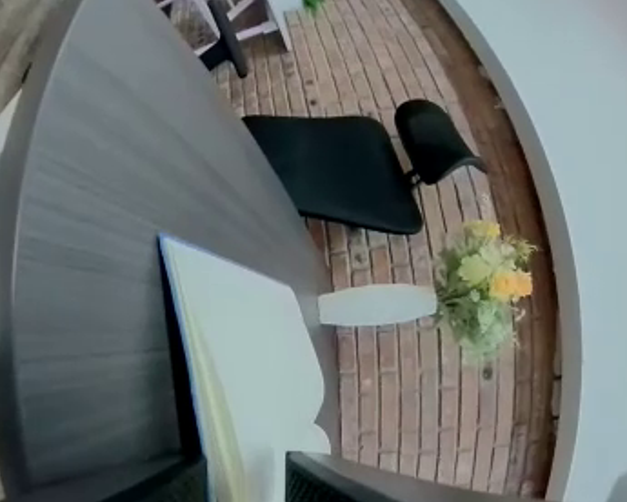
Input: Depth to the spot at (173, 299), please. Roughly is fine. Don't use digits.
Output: ten centimetres
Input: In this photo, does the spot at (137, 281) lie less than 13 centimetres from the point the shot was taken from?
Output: yes
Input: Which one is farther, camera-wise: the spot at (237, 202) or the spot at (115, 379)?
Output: the spot at (237, 202)
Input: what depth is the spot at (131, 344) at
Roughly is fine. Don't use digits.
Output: seven centimetres
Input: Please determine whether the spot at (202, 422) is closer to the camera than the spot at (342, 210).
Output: yes
